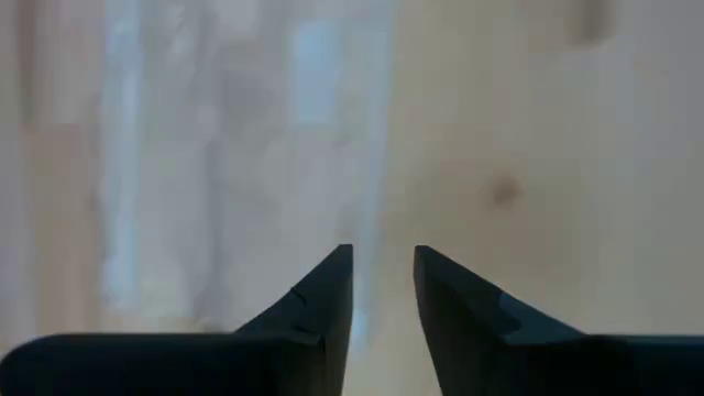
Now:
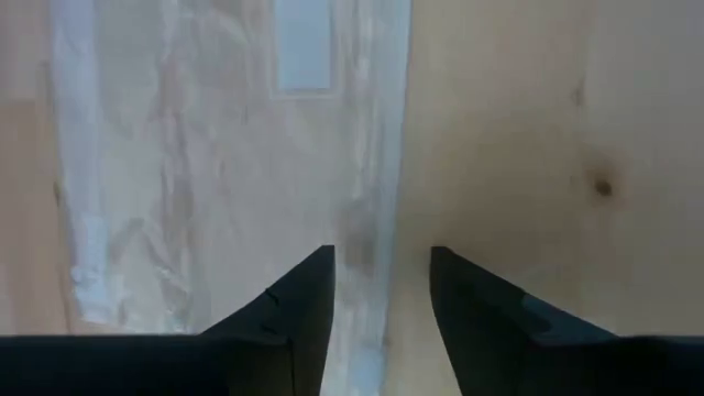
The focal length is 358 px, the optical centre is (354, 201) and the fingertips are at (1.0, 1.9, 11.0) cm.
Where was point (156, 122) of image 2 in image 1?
[191, 147]
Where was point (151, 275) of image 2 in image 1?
[176, 270]
